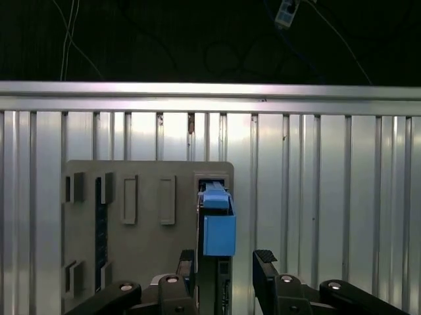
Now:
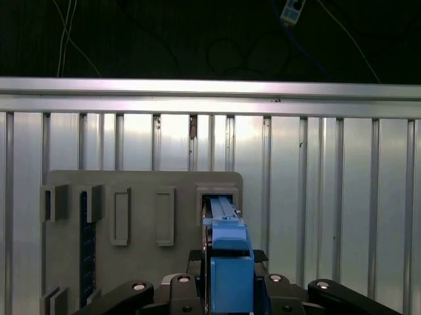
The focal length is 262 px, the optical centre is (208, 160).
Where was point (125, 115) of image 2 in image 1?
[133, 113]
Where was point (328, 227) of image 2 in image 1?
[308, 209]
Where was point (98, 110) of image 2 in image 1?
[109, 109]
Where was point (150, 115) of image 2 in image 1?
[154, 113]
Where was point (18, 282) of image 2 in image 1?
[41, 257]
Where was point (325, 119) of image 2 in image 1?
[304, 116]
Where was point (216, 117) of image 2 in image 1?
[210, 114]
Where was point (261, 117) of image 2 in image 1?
[249, 114]
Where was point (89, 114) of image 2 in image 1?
[101, 113]
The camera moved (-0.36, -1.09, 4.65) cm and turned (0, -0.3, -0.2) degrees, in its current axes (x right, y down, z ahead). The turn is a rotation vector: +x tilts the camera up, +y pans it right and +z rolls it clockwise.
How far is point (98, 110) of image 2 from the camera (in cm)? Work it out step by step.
Same point in image 1: (109, 109)
Lens distortion: small
Corrected for the turn = (109, 109) rotated by (0, 0.3, 0.2) degrees = (111, 109)
Parallax in x = 111 − 98 = 13 px
Pixels from centre = 111 − 208 = -97 px
Depth = (focal length × move right − pixels from centre × move ahead) / parallax = (262 × (-0.36) − (-97) × 4.65) / 13 = (-94.32 − (-451.05)) / 13 = 356.73 / 13 = 27.4 cm
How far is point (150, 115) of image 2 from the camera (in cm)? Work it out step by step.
Same point in image 1: (154, 113)
Lens distortion: small
Corrected for the turn = (154, 113) rotated by (0, 0.3, 0.2) degrees = (156, 113)
Parallax in x = 156 − 150 = 6 px, too small to triangulate
Depth by eye ≈ 28.3 cm
